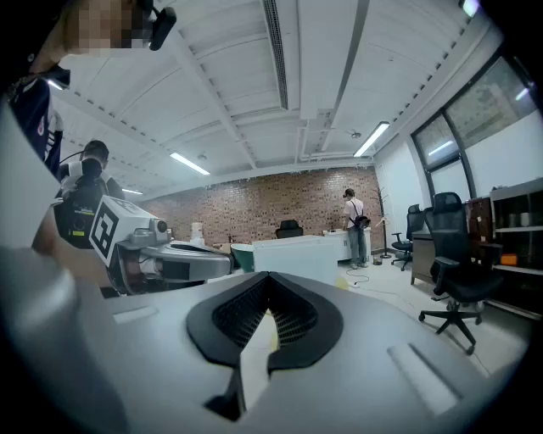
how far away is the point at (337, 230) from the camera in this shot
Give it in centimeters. It's 269.5 centimeters away.
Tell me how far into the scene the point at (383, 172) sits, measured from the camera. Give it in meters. The camera is 2.641 meters from the point at (383, 172).
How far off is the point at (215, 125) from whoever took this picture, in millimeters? About 1919 millimeters.
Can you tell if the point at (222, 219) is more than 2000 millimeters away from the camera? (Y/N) Y.
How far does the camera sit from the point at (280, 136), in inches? Somewhere near 96.6 inches.
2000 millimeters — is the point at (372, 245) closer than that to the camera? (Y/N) N.
